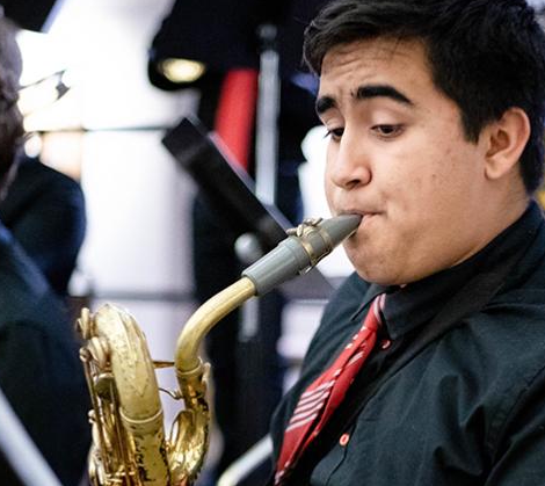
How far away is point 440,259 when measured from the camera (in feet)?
5.09

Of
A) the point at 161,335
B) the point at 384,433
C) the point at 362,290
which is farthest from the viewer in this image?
the point at 161,335

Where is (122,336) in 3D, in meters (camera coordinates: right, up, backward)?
(-0.19, -0.12, -1.60)

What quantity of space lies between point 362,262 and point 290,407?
38 cm

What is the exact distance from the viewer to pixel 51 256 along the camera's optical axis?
3.14m

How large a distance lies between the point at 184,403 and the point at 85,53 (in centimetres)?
550

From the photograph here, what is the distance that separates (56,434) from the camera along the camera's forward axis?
2.12m

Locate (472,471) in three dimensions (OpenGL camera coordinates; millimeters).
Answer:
(225, -257, -1378)

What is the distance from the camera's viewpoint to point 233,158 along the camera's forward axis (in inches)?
158

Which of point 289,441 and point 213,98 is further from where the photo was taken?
point 213,98

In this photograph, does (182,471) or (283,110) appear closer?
(182,471)

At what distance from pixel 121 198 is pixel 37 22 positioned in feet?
11.5

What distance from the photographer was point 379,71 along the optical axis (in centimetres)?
152

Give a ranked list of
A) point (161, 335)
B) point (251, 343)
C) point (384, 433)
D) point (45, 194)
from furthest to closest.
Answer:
point (161, 335) → point (251, 343) → point (45, 194) → point (384, 433)

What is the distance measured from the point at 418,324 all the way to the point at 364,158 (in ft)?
0.76

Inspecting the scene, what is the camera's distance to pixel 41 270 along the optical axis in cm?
312

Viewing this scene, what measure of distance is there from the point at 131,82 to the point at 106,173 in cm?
53

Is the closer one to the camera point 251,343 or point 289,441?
point 289,441

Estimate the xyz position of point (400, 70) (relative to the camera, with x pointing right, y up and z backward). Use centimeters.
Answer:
(16, 21, -151)

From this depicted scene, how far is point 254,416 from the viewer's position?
3.83 m

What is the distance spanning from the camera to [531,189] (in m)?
1.62

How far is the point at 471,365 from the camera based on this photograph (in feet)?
4.75

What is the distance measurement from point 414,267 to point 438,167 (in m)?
0.13
